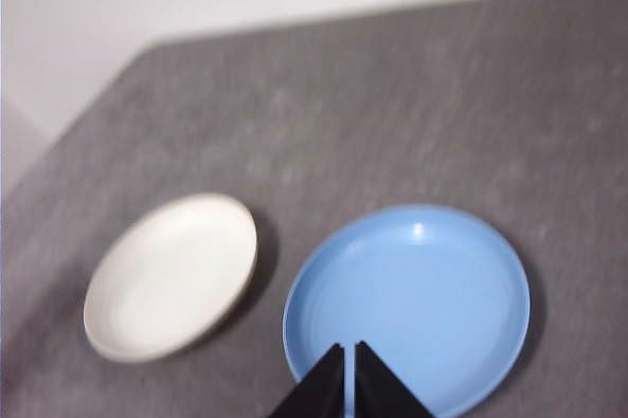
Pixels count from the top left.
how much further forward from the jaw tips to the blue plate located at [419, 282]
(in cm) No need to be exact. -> 26 cm ahead.
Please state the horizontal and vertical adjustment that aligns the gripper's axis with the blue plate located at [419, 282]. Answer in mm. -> It's 62 mm right and 106 mm down in the gripper's frame.
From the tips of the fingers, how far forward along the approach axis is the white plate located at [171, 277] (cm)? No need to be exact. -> I'd say 36 cm.
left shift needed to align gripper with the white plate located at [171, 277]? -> Yes
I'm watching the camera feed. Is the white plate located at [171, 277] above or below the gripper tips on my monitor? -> In the picture, the white plate located at [171, 277] is above the gripper tips.
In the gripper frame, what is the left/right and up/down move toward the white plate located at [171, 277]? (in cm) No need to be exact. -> It's 19 cm left and 15 cm down.
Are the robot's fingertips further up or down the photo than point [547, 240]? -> In the photo, the robot's fingertips appear further down.
